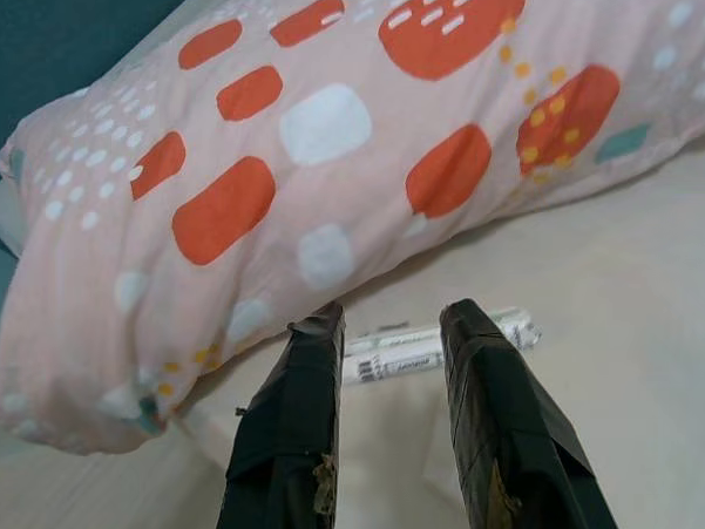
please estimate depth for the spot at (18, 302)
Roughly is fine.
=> 318 millimeters
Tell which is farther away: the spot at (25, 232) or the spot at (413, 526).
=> the spot at (25, 232)
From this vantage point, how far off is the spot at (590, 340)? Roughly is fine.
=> 304 millimeters
